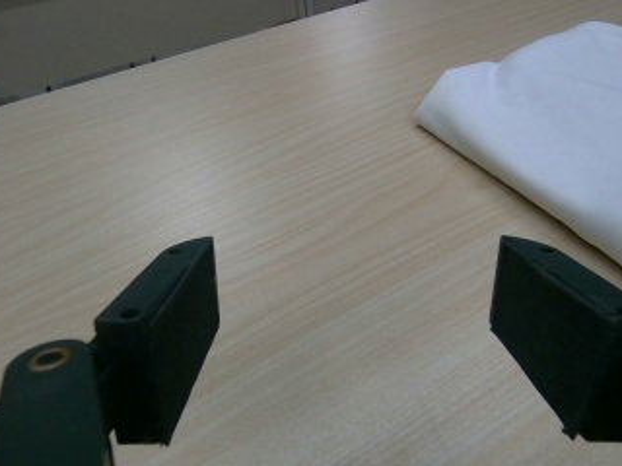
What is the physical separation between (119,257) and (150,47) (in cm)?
152.0

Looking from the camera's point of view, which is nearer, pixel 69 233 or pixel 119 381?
pixel 119 381

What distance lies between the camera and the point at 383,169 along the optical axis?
26.1 cm

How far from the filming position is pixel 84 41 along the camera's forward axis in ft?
4.663

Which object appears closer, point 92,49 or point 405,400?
point 405,400

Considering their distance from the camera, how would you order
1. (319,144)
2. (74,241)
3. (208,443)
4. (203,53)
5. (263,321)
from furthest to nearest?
(203,53), (319,144), (74,241), (263,321), (208,443)

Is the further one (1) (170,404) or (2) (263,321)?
(2) (263,321)

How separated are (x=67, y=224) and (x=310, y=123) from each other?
17.6cm

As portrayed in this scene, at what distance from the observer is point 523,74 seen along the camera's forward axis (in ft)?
0.864

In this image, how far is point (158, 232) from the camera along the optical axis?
24.4cm

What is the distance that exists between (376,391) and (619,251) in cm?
12.3

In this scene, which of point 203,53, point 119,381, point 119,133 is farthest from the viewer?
point 203,53

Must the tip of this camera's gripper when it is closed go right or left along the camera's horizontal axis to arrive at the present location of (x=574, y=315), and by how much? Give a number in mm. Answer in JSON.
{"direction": "right", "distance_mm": 32}

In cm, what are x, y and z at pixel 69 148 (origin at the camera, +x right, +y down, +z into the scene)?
(-18.8, -6.6, 33.0)

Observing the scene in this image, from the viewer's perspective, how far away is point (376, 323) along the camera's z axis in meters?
0.181

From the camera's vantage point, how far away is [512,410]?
14.7cm

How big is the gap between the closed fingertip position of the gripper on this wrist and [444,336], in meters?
0.081

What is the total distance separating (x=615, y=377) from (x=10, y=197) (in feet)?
1.118

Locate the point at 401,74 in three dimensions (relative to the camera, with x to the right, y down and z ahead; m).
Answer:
(0.078, -0.136, 0.358)

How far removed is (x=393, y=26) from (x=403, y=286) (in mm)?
358

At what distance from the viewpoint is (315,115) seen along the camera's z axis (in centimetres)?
32.2

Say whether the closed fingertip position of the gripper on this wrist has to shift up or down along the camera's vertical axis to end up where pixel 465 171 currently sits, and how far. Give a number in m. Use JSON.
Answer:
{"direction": "up", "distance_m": 0.043}

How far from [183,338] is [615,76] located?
0.991ft

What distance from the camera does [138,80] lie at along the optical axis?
1.360ft

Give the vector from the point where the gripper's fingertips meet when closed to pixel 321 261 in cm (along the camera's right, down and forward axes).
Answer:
(-0.8, 0.8, 9.9)

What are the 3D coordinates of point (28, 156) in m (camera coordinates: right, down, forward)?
(-0.219, -0.060, 0.329)

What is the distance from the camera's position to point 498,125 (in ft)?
0.794
